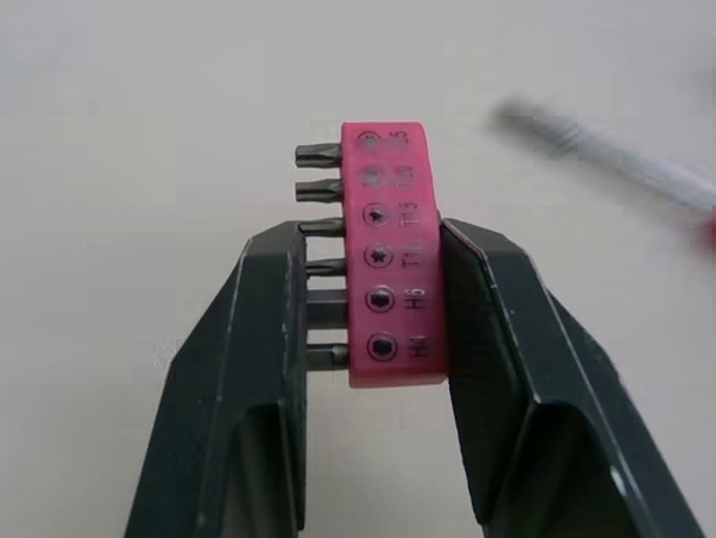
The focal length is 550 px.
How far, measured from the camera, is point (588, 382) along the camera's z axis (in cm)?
6.1

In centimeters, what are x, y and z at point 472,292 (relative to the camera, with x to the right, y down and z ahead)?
(1.5, 0.3, 7.4)

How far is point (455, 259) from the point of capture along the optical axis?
8.2 centimetres

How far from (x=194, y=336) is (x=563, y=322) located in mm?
44

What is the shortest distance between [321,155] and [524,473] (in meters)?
0.070

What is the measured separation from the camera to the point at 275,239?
0.082m

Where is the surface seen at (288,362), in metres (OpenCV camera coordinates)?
(-0.008, 0.011, 0.062)

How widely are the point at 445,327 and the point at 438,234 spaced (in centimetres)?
1.6

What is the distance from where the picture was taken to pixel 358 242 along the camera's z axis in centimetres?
9.1

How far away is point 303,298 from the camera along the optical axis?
7.8 cm

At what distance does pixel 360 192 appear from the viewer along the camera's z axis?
0.313ft

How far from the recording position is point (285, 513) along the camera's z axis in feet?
0.215

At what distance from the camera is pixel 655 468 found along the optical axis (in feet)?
0.188

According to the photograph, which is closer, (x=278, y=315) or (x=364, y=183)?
(x=278, y=315)

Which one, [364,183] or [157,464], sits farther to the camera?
[364,183]

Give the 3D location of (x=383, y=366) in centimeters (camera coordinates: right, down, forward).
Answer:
(0.4, 1.5, 8.3)

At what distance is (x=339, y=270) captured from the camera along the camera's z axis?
0.092 meters

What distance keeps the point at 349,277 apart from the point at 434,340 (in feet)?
0.055

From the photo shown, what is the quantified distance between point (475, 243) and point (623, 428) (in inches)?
1.24
